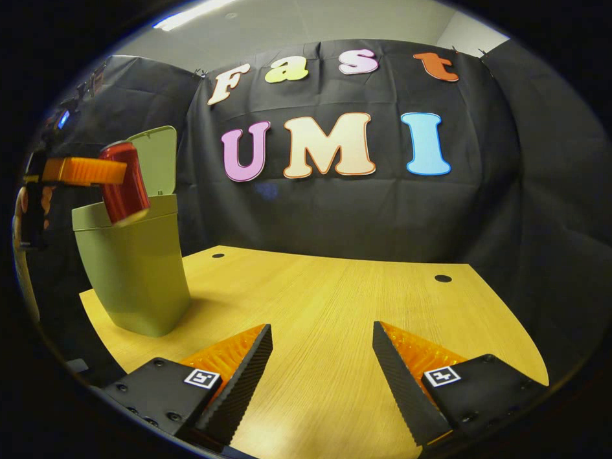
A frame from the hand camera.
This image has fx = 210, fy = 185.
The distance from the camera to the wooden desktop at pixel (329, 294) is 44.4 cm.
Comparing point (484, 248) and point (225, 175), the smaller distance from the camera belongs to point (484, 248).
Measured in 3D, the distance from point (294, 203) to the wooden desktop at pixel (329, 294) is 45.5 cm.
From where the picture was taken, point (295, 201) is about 79.3 cm away.
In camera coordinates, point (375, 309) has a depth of 36.2 cm.
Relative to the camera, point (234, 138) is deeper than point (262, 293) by 42.3 cm.
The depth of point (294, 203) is 79.6 cm.
